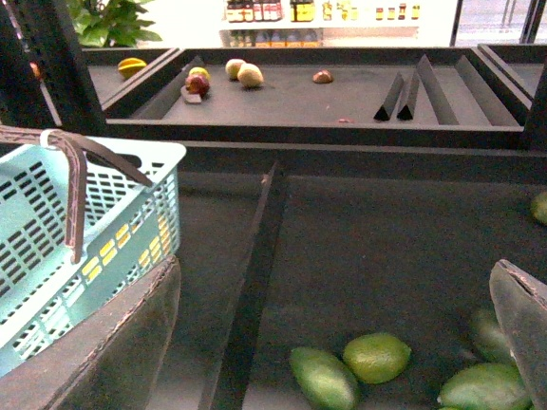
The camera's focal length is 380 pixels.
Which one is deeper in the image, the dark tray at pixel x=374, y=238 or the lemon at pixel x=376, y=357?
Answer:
The dark tray is deeper.
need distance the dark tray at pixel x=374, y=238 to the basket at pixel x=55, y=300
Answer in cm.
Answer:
Looks like 50.2 cm.
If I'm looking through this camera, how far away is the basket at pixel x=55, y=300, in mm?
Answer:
The depth is 370 mm.
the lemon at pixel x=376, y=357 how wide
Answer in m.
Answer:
I'd put it at 0.068 m.
